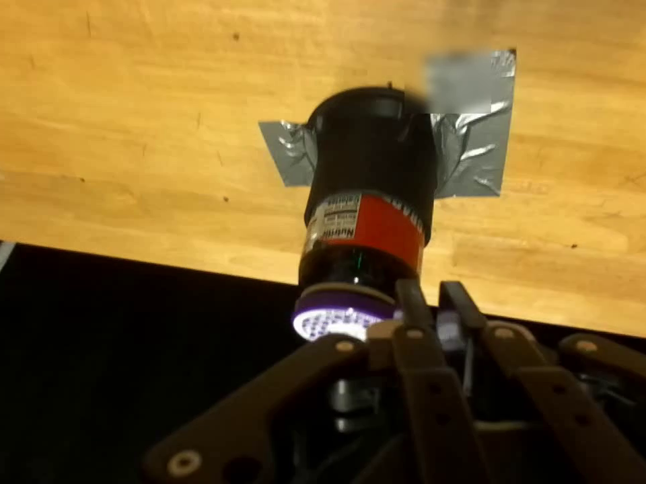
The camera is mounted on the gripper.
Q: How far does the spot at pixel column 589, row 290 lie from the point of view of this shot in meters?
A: 0.450
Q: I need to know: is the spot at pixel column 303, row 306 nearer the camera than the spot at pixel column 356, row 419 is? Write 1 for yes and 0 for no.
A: 0
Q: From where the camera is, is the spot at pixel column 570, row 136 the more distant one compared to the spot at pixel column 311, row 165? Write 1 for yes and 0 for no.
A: 0
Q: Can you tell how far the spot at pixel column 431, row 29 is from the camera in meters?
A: 0.259
